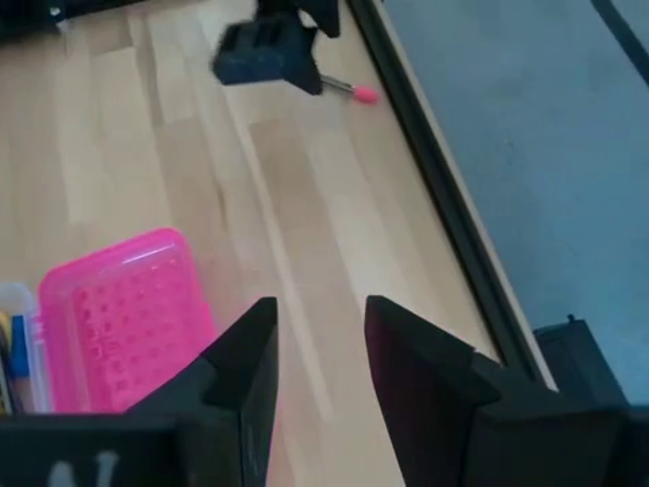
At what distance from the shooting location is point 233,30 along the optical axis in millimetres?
272

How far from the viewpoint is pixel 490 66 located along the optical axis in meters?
1.558

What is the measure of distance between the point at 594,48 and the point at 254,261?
1734 millimetres

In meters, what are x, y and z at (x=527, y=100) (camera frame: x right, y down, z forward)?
(0.676, -0.480, 1.525)

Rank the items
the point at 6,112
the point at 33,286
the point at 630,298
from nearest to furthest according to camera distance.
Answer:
1. the point at 33,286
2. the point at 6,112
3. the point at 630,298

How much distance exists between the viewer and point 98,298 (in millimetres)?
366

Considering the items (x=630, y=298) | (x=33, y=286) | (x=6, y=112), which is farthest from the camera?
(x=630, y=298)

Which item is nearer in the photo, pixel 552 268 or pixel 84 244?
pixel 84 244

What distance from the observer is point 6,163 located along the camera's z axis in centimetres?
40.2

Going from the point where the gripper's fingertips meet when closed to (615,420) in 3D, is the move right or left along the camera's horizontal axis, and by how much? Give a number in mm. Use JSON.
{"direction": "right", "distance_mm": 24}

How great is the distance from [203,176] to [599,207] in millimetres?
1392

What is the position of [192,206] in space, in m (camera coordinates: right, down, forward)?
(-0.127, -0.036, 0.407)

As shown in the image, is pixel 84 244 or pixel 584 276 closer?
pixel 84 244

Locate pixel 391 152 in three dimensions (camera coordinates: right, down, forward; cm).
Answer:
(6.5, -9.1, 44.4)

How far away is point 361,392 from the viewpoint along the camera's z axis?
37.2cm

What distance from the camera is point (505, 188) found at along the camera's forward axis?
55.61 inches

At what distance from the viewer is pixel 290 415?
360 millimetres

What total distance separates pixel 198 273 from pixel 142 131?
163mm

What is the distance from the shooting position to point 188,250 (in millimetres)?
379

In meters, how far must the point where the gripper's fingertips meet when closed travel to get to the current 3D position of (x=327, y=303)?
0.284

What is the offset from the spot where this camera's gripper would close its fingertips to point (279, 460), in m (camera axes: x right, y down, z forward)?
(-0.037, 0.157, 0.239)

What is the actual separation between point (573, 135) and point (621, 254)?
1.339ft

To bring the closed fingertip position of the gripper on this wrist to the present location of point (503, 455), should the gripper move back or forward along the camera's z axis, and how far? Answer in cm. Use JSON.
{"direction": "back", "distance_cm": 5.6}

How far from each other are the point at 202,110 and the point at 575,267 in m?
1.273

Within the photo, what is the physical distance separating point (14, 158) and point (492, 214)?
4.177 feet

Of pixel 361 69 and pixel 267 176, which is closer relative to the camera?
pixel 267 176

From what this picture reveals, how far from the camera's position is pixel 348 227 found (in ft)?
1.361
